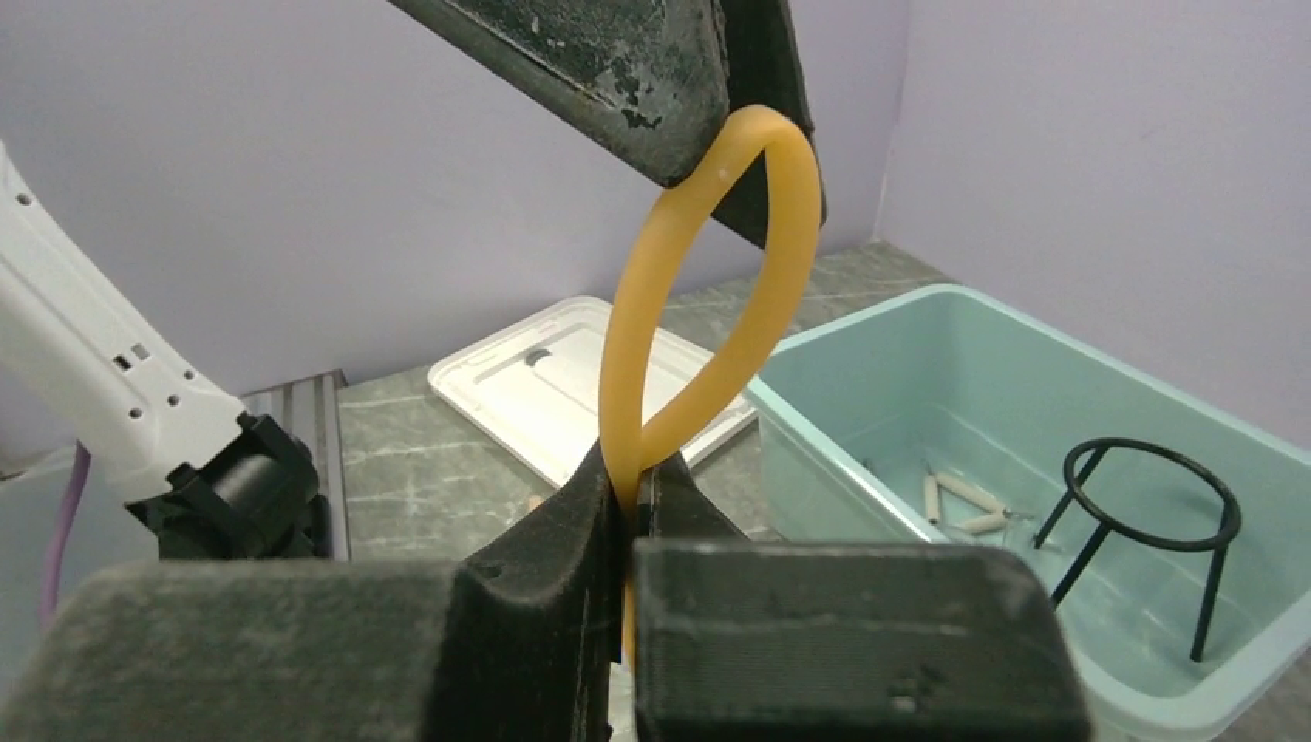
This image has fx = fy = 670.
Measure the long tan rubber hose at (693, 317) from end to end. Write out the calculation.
Physical size: about 6.2 cm
Endpoints: (612, 481), (792, 122)
Size in the image = sqrt((792 - 612)^2 + (481 - 122)^2) = 402 px
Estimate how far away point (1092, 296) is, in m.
0.667
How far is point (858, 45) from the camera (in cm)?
77.6
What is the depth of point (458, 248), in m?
0.698
